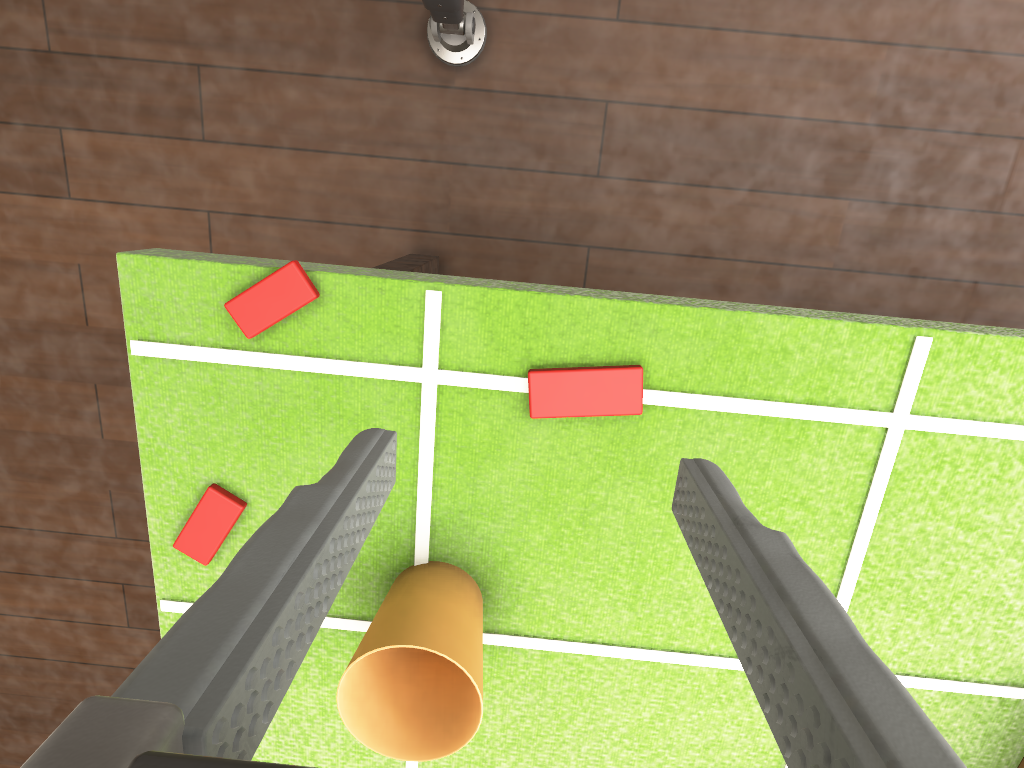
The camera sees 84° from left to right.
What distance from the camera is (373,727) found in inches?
13.91

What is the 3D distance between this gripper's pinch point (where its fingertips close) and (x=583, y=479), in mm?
227

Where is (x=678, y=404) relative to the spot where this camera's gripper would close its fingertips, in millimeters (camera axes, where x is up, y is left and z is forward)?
(12, -100, 199)

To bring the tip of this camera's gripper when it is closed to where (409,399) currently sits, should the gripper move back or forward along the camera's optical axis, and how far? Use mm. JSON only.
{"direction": "forward", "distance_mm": 208}

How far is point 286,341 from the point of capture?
0.366 metres

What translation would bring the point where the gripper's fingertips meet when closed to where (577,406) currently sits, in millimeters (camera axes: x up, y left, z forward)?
(11, -35, 196)

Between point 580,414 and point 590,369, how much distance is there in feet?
0.099

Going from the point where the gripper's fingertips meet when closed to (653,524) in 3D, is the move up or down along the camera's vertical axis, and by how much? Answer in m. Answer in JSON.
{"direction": "down", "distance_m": 0.072}

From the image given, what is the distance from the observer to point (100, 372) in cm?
115.2

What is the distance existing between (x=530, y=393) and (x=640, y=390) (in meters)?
0.069

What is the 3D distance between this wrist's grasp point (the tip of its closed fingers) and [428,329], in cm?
20.9

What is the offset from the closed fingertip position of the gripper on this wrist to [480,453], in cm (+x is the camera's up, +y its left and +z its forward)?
(-2.2, 2.8, 21.8)

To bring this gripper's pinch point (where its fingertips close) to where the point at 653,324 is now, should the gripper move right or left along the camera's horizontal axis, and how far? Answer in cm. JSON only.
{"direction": "right", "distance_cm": 8.1}

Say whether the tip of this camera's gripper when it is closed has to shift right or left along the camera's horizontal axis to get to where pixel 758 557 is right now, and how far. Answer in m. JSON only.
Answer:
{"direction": "right", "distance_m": 0.043}

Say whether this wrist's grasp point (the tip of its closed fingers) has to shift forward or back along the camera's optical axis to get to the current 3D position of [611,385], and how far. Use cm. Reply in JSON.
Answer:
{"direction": "forward", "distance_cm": 19.1}

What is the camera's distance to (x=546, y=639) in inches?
16.68

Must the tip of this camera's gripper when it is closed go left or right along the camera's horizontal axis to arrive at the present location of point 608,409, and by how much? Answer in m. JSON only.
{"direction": "right", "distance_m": 0.054}

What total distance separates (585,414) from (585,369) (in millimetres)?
30

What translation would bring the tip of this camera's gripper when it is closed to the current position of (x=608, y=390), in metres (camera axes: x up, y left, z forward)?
(0.021, -0.054, 0.192)

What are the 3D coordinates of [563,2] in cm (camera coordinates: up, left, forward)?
(61.9, -8.4, 92.7)
